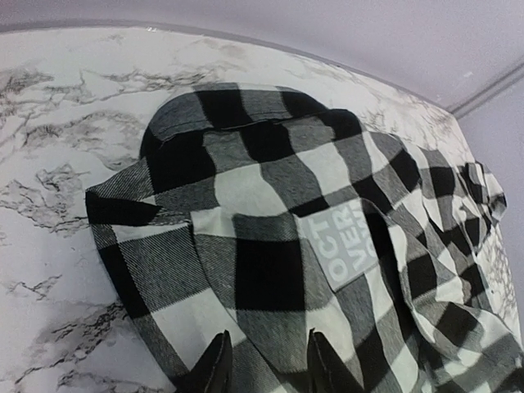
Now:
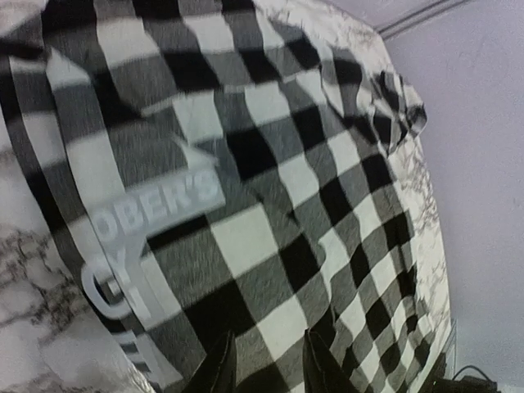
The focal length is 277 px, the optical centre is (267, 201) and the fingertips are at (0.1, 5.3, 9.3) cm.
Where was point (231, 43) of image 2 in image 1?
[345, 175]
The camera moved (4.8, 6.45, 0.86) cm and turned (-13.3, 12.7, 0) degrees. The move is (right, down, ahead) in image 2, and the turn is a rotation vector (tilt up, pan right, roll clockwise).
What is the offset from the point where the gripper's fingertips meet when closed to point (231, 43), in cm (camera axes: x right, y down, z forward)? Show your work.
Same point in image 1: (345, 175)
Lens distortion: too large to triangulate
Depth ≈ 21.5 cm
Right of the camera ≈ -3.2 cm
Down from the camera ≈ -13.9 cm
Offset = (right, down, depth) − fingertips = (-3.2, -13.9, 21.5) − (0.1, 5.3, 9.3) = (-3.3, -19.2, 12.2) cm
Between the fingers? no
